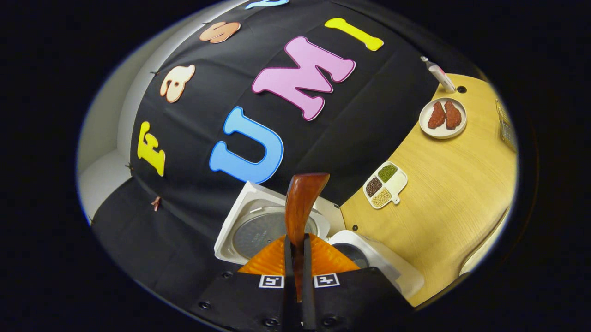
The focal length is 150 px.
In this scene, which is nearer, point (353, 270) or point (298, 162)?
point (353, 270)

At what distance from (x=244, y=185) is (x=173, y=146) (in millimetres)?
425

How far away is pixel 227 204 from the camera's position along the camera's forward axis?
62.0 centimetres

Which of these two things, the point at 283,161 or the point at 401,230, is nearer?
the point at 401,230

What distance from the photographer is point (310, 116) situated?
543 millimetres

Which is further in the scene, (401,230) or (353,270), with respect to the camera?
(401,230)

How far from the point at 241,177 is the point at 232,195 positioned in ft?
0.35

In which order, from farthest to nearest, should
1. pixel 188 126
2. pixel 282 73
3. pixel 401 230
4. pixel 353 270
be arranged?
pixel 188 126 → pixel 282 73 → pixel 401 230 → pixel 353 270

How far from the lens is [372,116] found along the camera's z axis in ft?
1.73

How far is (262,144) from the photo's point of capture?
0.59m

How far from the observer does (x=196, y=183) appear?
1.906 ft

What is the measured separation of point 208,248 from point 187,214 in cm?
26.2

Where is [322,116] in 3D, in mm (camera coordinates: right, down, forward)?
(103, -234, 541)

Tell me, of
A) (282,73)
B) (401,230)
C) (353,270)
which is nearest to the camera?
(353,270)

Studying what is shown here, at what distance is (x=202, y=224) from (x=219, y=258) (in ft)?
1.62

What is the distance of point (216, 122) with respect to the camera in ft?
1.75

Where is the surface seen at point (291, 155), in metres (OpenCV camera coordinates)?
(-0.017, -0.065, 0.604)

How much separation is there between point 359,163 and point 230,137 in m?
0.57

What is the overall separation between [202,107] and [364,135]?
718mm

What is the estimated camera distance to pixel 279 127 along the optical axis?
1.838 feet

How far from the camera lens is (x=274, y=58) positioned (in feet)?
1.42

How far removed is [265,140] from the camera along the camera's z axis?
0.58 metres

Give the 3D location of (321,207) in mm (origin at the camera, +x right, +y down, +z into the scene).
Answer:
(89, 147, 488)
